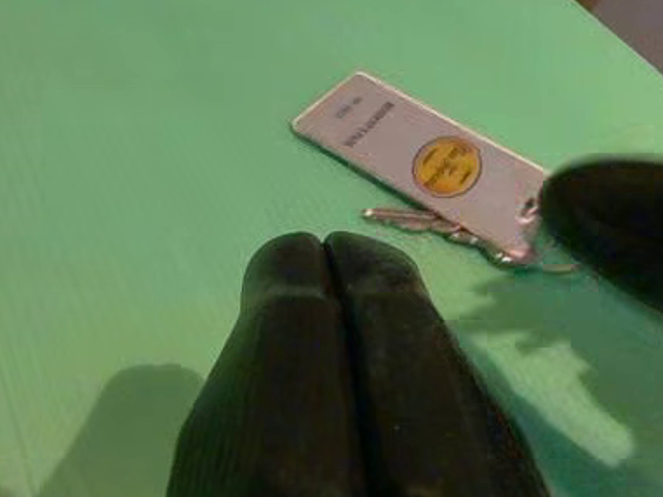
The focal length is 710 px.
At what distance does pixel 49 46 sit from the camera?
0.21m

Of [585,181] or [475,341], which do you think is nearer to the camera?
[585,181]

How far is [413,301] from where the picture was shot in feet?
0.25

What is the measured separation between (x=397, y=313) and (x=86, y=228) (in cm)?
12.7

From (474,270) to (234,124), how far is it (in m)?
0.09

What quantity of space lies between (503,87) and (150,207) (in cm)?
14.8

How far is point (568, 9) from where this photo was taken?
1.083 ft

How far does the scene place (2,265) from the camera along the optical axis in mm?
165

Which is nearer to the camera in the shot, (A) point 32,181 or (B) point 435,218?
(A) point 32,181

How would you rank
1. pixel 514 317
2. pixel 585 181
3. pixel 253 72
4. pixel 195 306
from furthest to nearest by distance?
pixel 253 72 > pixel 514 317 > pixel 195 306 > pixel 585 181

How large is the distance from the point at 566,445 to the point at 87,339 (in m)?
0.12

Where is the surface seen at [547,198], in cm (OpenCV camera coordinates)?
(4.4, -1.0, 15.0)

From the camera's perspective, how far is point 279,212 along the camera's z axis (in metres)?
0.20

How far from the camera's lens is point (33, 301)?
6.35 inches

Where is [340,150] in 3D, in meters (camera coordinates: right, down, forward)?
(0.002, -0.031, 0.220)

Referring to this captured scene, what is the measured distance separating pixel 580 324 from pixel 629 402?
2.4 cm

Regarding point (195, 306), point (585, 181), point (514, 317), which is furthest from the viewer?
point (514, 317)

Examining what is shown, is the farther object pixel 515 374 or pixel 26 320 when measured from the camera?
pixel 515 374

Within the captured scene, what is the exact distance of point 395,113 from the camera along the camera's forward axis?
239mm

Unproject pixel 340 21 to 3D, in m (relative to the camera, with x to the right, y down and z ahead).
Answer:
(0.003, -0.087, 0.268)

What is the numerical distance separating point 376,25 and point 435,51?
0.98 inches

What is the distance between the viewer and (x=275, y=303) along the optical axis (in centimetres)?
7.5

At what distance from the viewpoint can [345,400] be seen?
0.06 meters
